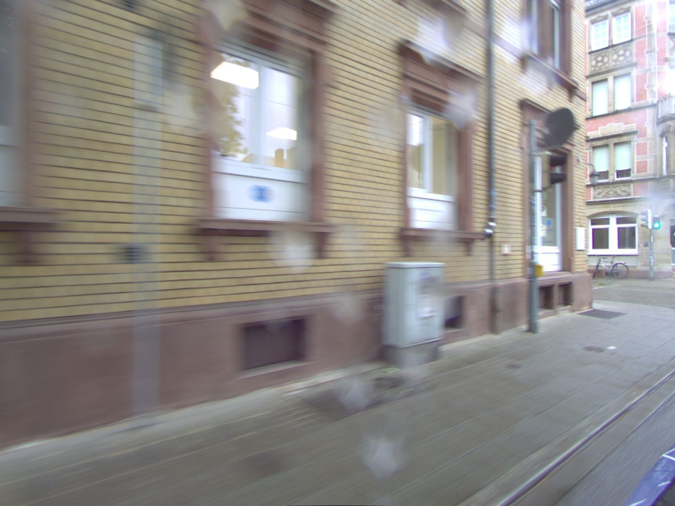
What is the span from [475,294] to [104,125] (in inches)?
211

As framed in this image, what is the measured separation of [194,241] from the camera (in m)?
3.81

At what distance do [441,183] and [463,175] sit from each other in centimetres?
52

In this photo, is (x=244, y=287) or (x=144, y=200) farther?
(x=244, y=287)

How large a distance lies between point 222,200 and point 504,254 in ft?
16.9

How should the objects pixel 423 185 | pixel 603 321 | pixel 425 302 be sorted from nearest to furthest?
pixel 425 302 → pixel 423 185 → pixel 603 321

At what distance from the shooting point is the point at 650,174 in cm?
1983

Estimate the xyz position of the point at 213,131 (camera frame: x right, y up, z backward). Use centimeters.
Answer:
(-115, 108, -387)

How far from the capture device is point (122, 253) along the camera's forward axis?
342cm

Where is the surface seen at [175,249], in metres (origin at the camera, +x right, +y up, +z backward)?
(-1.43, 0.03, -3.71)

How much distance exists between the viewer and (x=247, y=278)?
13.6 feet

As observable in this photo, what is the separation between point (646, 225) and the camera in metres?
20.0

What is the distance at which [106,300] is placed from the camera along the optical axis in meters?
3.36

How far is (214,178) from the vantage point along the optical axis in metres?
3.91

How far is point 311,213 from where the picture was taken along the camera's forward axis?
4.77 meters

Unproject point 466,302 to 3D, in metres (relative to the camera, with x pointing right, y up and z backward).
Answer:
(1.97, -0.73, -6.38)

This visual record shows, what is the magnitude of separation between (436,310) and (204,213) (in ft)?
13.4

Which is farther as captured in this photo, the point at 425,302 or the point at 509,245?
the point at 509,245

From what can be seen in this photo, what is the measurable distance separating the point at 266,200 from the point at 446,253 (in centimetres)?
299

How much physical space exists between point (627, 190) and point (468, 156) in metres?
18.6

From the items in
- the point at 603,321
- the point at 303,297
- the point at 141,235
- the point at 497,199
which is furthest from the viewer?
the point at 603,321

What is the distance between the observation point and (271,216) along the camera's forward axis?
14.8 feet

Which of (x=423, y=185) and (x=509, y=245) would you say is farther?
(x=509, y=245)
